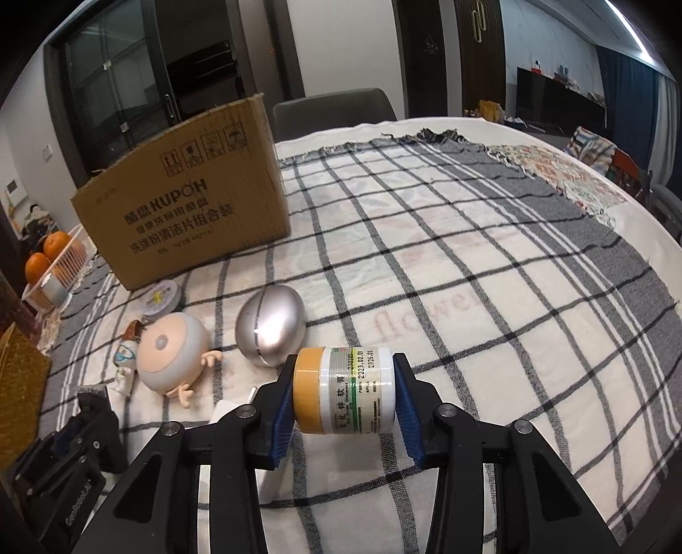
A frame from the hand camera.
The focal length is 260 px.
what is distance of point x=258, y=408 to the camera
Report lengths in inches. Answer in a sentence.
It's 3.0in away.
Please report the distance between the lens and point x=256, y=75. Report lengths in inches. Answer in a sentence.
I'd estimate 43.6in.
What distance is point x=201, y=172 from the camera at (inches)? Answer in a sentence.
I'd estimate 7.5in.
